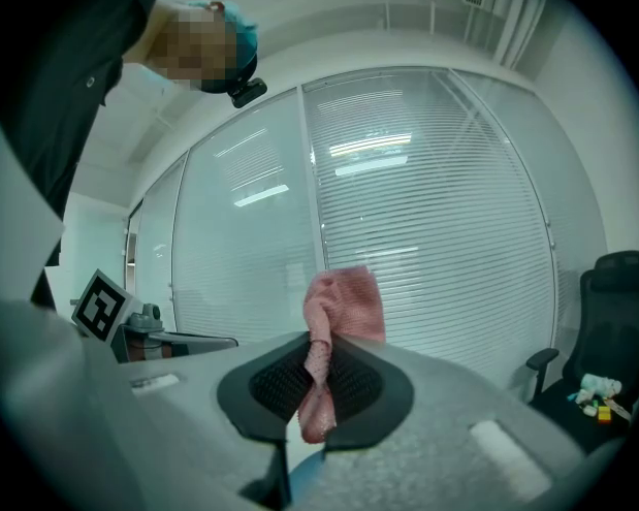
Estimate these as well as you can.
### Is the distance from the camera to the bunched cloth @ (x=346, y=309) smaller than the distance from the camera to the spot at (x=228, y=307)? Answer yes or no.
yes

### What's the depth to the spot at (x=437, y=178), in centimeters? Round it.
52 centimeters or so.

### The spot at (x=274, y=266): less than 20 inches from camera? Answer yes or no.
no

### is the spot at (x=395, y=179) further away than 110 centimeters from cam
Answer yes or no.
no

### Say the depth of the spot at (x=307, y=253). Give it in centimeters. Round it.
The camera is 62 centimeters from the spot at (x=307, y=253).

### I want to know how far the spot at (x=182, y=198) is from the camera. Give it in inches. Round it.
Looks like 37 inches.

